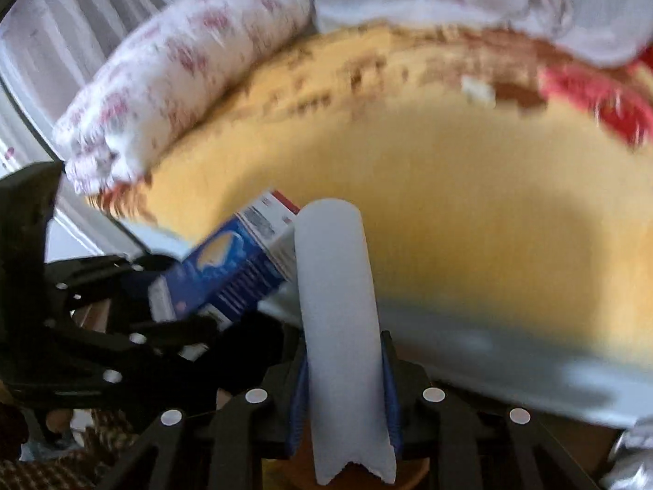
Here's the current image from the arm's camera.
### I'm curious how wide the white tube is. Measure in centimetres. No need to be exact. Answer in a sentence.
The physical width of the white tube comes out to 3 centimeters.

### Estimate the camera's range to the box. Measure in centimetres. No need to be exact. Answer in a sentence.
From the viewpoint of this photo, the box is 15 centimeters away.

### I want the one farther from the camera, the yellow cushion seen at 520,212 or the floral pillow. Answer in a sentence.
Of the yellow cushion seen at 520,212 and the floral pillow, the camera is farther from the floral pillow.

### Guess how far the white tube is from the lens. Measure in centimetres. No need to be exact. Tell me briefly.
The depth of the white tube is 11 centimeters.

